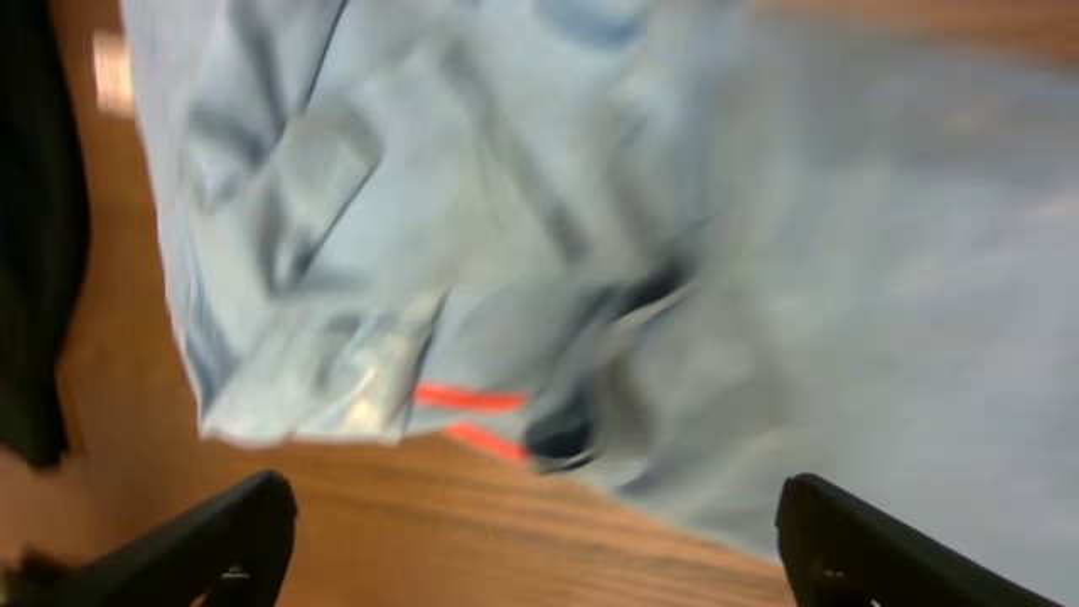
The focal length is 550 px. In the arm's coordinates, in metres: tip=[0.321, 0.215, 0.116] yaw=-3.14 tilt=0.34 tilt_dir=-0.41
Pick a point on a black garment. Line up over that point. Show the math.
Black garment: pixel (42, 184)
Spot straight below the gripper: (635, 305)
Error right in the image ≈ -0.313 m
Error up in the image ≈ 0.035 m
Image right, in the arm's axes = (cos(yaw), sin(yaw)) = (cos(-3.14), sin(-3.14)) = (-1.000, -0.002)
Image up, in the arm's axes = (-sin(yaw), cos(yaw)) = (0.002, -1.000)
Move = error right × image right + error up × image up = -0.313 × (-1.000, -0.002) + 0.035 × (0.002, -1.000) = (0.313, -0.034) m
Goal = tip + move = (0.321, 0.215) + (0.313, -0.034) = (0.634, 0.181) m
Distance to move = √(0.313² + (-0.034)²) = 0.315 m
Lined up already (within 0.02 m)? 0.315 ≥ 0.02, so no
